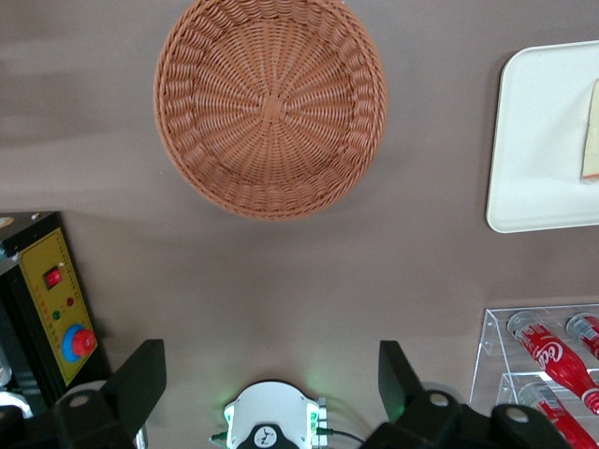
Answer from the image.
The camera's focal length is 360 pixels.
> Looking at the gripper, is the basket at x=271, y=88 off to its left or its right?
Left
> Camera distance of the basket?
485 millimeters
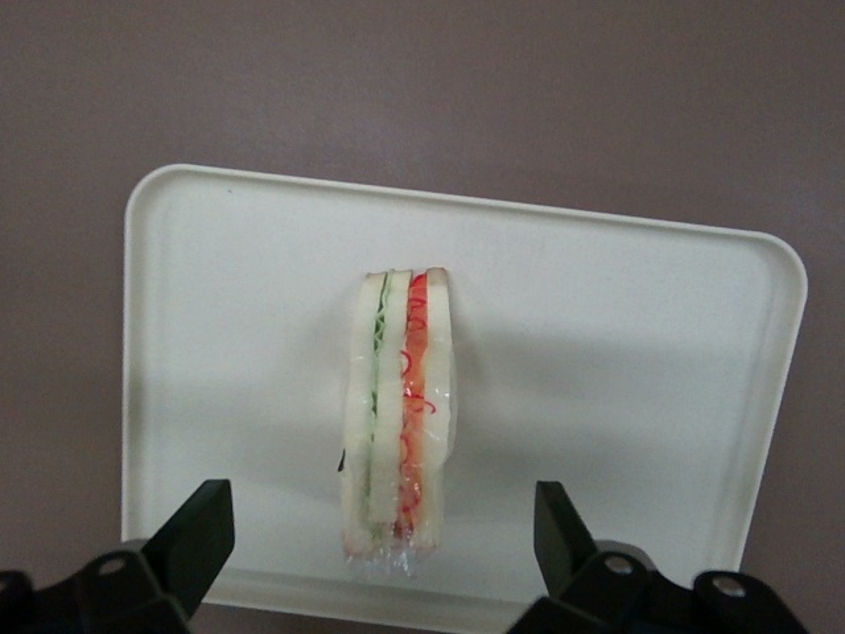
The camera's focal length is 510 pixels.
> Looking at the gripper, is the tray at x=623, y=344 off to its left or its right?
Right
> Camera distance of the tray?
298 millimeters
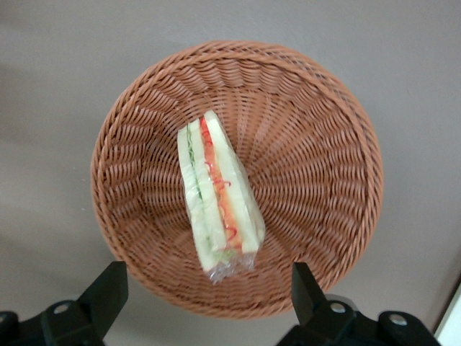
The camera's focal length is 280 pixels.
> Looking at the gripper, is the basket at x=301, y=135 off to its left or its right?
Right
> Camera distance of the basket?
303 millimeters
